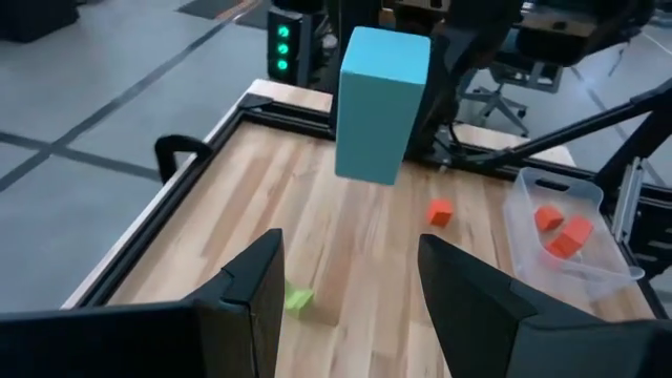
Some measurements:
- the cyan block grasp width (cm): 3
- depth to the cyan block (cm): 12
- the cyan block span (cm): 6
